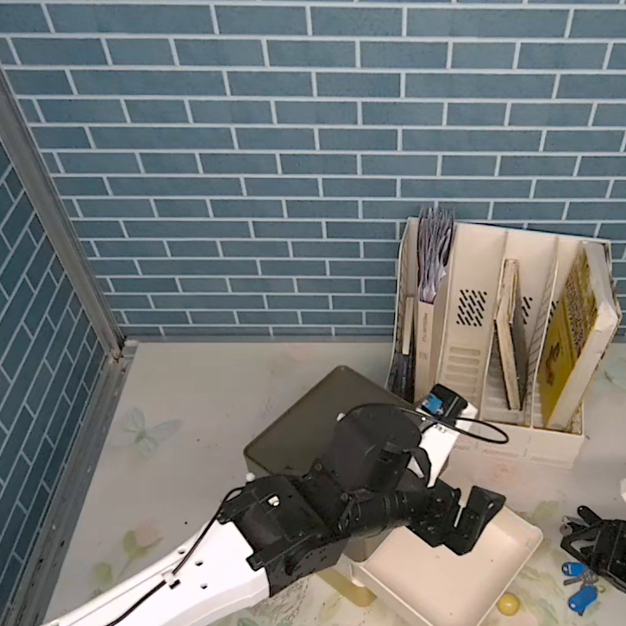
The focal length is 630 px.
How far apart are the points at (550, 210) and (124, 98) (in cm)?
67.0
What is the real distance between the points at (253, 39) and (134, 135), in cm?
24.2
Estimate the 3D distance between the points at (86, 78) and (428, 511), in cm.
77.2
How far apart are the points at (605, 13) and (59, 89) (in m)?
0.753
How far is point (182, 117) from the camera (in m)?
0.929
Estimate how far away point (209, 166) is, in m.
0.989
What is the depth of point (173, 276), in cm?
116.3
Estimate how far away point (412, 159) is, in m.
0.982
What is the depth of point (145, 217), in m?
1.056
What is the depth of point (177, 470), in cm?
108.4
